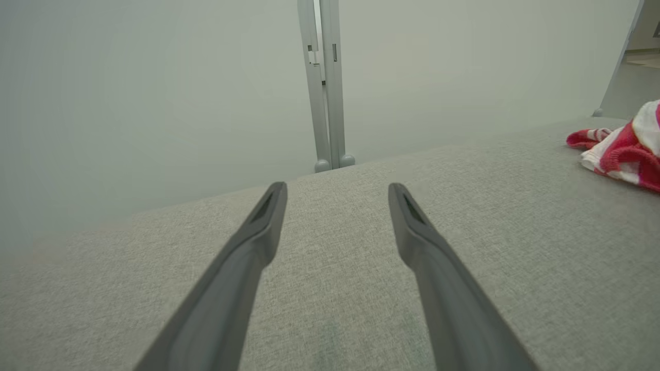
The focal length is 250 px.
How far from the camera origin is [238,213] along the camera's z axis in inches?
10.29

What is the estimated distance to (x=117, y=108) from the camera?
46.8cm

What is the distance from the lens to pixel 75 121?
45.7 cm

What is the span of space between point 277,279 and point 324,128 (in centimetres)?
47.0

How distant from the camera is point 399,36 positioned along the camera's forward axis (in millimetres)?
551

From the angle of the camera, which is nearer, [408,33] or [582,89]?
[408,33]

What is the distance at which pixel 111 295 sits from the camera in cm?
18.0

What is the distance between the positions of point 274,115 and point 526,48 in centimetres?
68.6

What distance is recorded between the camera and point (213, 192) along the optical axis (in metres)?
0.60

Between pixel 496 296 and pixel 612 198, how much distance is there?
186 millimetres

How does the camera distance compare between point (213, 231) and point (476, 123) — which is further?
point (476, 123)

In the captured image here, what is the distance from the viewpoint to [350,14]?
50.5cm

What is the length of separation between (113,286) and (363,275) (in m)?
0.19

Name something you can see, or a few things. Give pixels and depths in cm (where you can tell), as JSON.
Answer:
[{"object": "garment", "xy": [619, 150]}, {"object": "metal post", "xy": [325, 103], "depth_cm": 58.1}]

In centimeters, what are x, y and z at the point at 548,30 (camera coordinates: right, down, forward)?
(58.6, -39.2, 64.4)

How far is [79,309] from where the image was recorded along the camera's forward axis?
0.17m

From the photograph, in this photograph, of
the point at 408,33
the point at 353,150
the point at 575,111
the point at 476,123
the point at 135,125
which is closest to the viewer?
the point at 135,125

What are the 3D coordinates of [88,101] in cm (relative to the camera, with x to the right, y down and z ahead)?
(-44.9, -14.0, 44.8)
